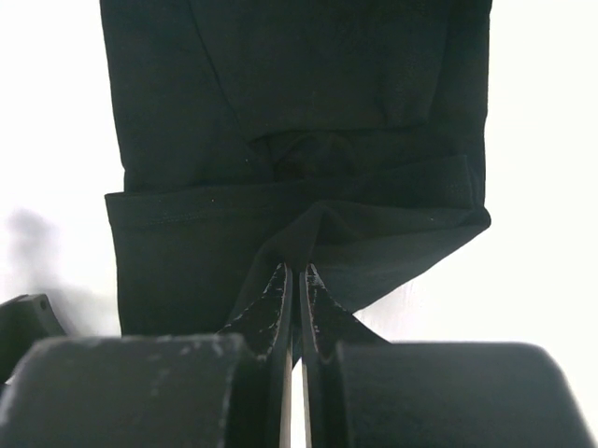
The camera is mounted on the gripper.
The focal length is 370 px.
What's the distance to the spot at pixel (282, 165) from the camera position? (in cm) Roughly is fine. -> 24
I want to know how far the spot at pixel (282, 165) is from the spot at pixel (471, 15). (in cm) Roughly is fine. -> 14
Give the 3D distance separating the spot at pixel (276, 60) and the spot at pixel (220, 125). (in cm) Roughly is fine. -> 5
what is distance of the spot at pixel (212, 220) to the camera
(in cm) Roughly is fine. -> 25
